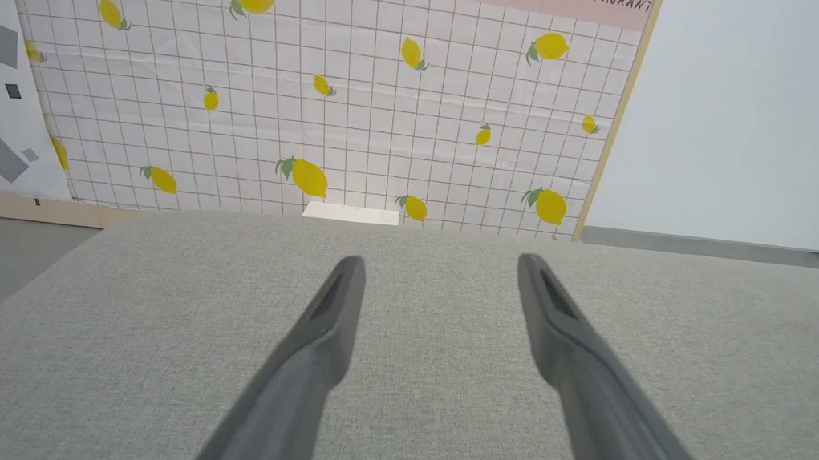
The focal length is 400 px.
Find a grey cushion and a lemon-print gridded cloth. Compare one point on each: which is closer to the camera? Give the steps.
Grey cushion: pixel (75, 395), depth ~ 21.2 cm
Lemon-print gridded cloth: pixel (220, 70), depth ~ 74.8 cm
Comparison: 21.2 < 74.8
Closer: grey cushion
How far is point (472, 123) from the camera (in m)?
0.811
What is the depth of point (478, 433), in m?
0.216
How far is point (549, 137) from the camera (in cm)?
82.7
